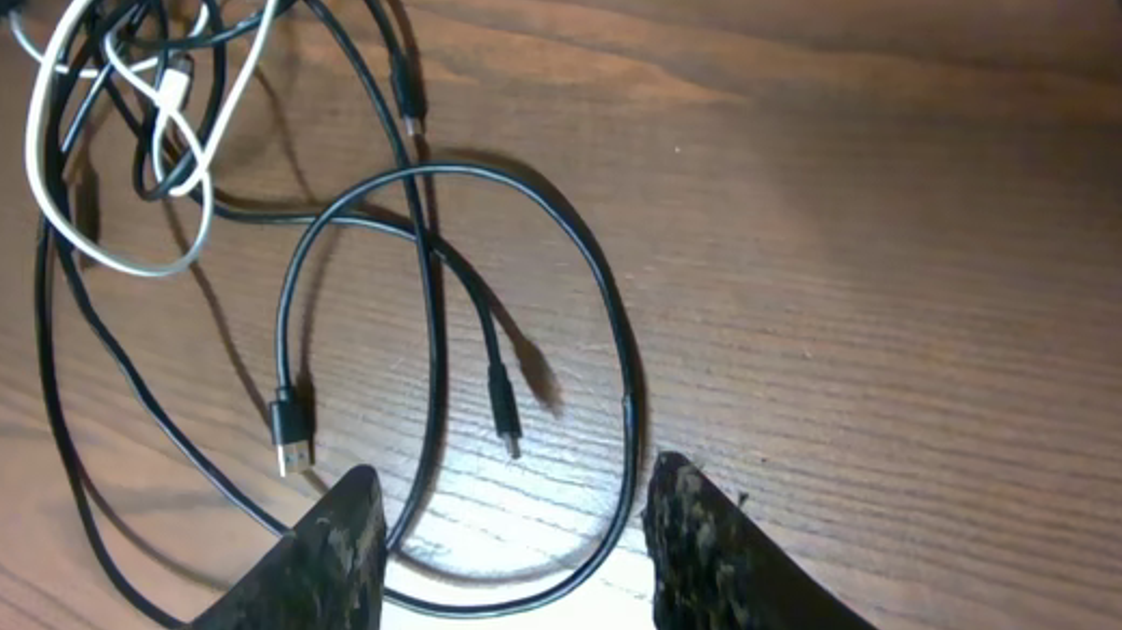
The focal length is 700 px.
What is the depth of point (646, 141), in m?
0.251
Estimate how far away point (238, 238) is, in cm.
30.2
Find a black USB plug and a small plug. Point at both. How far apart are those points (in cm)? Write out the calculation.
Black USB plug: at (292, 421), depth: about 28.2 cm
Small plug: at (497, 378), depth: about 26.0 cm
Difference in the image plane: about 8.5 cm
Depth difference = 28.2 - 26.0 = 2.2 cm
Total distance = sqrt(difference in the image plane^2 + depth difference^2) = sqrt(8.5^2 + 2.2^2) = 8.8 cm
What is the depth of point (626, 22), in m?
0.255
